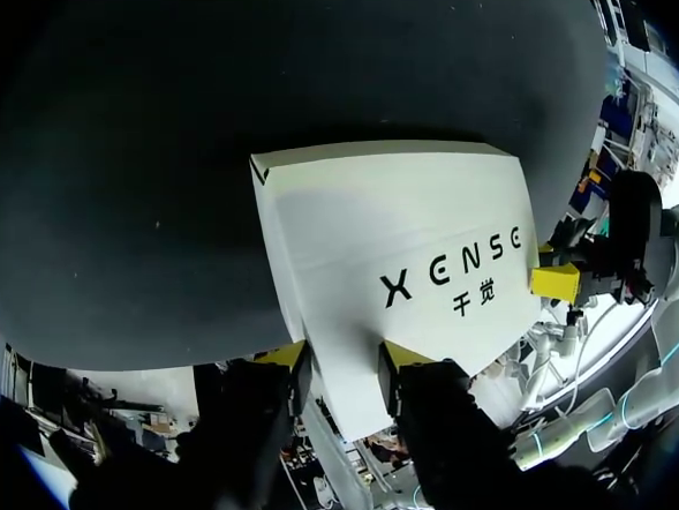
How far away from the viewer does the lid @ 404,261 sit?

Its depth is about 0.113 meters.

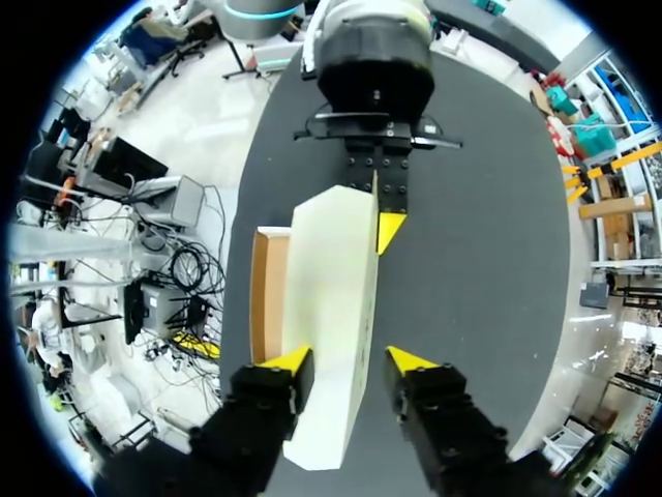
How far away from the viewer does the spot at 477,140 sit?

Its depth is about 0.303 meters.

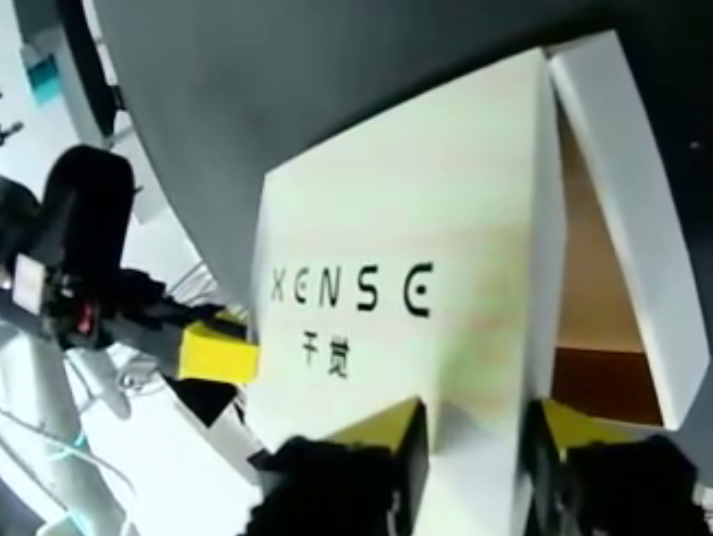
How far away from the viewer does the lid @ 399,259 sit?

Its depth is about 0.158 meters.

